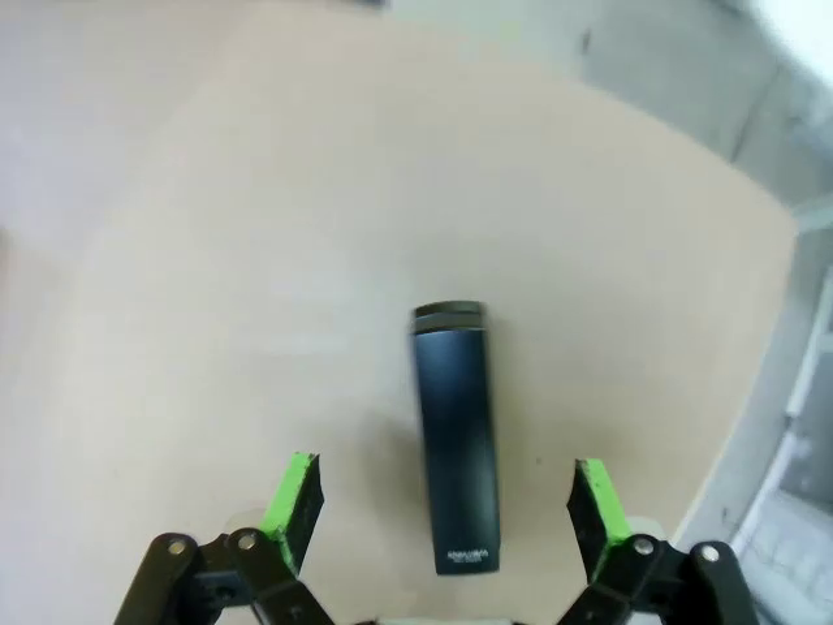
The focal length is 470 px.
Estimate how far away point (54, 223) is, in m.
0.239
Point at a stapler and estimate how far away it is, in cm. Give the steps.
Pixel: (458, 438)
Edges: (423, 441), (494, 434)
Span in pixels = sqrt((494 - 423)**2 + (441 - 434)**2) = 71 px
Real span ~ 2.7 cm
Depth = focal length * real span / span in pixels = 470 * 2.7 / 71 = 17.9 cm
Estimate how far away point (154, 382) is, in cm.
23.2
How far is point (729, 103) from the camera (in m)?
1.021
